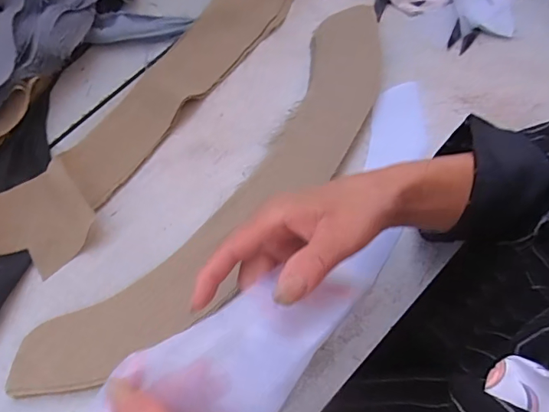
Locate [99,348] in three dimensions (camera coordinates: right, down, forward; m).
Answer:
(-0.137, 0.112, 0.324)

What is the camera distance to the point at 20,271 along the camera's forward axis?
0.355 meters

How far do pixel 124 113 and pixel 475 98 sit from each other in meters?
0.337

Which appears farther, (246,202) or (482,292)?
(482,292)

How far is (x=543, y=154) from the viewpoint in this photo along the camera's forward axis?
12.70 inches

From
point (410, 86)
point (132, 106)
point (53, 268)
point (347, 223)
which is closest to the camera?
point (347, 223)

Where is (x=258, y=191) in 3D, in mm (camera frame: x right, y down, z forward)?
(-16, -12, 390)

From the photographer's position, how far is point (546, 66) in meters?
0.489

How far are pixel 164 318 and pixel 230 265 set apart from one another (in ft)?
0.345

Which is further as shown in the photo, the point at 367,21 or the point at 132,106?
the point at 367,21

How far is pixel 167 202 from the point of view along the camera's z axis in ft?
1.306

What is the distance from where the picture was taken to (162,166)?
0.409 m

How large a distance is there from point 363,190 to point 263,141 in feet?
0.563

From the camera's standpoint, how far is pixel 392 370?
403mm

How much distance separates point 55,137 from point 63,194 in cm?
7.4

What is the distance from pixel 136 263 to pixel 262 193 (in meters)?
0.127

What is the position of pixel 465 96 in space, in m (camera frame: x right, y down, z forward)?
(0.180, -0.103, 0.465)

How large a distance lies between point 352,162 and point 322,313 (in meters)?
0.198

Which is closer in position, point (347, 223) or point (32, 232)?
point (347, 223)

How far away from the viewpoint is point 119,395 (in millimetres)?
202

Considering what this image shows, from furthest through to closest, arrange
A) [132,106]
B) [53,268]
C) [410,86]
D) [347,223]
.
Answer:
[410,86] → [132,106] → [53,268] → [347,223]

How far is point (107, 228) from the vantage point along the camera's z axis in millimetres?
384

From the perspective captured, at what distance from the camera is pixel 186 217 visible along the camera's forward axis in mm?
395
